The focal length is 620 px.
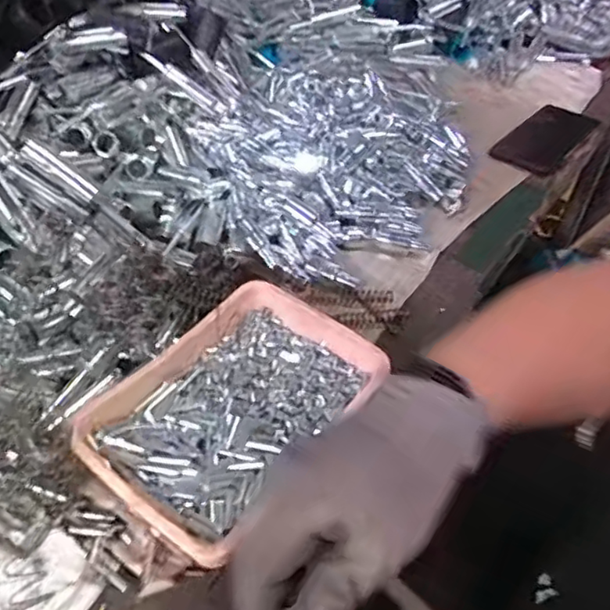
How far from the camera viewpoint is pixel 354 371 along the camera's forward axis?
1.587 ft

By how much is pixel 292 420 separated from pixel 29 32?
435 mm

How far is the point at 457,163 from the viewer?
71.2 cm

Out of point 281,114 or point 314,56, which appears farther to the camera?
point 314,56

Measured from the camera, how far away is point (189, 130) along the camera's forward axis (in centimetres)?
65.9

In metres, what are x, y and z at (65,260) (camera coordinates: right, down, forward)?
(-0.196, -0.037, 0.510)

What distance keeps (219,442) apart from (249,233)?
214 millimetres

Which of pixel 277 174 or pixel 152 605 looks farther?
pixel 277 174

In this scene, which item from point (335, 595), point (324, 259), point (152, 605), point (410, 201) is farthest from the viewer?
point (410, 201)

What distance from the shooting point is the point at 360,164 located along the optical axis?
2.120ft

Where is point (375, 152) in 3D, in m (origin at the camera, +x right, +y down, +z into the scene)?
(0.074, -0.160, 0.654)

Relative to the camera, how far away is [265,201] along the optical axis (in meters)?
0.60

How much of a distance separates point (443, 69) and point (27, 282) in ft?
2.19

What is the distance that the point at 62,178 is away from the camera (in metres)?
0.56

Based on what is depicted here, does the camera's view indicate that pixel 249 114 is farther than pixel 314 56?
No

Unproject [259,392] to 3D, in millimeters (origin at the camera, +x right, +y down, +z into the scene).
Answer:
(-34, 66, 470)

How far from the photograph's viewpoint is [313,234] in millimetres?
593

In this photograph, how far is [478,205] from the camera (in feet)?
2.24

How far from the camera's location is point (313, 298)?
1.841 feet

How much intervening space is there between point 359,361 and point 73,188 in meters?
0.30

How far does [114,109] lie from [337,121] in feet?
0.76

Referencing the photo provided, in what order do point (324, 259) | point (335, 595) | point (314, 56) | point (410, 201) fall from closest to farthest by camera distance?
point (335, 595) < point (324, 259) < point (410, 201) < point (314, 56)

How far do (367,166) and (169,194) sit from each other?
204 millimetres
